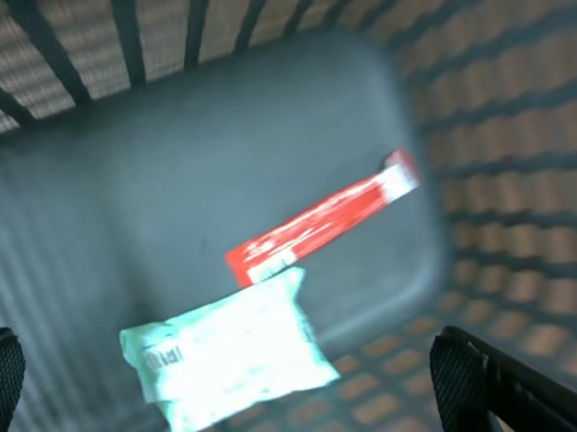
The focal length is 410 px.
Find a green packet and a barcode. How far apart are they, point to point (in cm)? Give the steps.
Green packet: at (226, 356), depth ≈ 29.9 cm
Barcode: at (161, 357), depth ≈ 29.2 cm
Offset in the image plane ≈ 4.6 cm
Depth offset = 29.9 - 29.2 = 0.7 cm
Straight-line distance = √(offset in the image plane² + depth offset²) = √(4.6² + 0.7²) = 4.7 cm
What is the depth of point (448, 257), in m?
0.318
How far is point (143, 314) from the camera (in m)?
0.291
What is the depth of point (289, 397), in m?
0.297
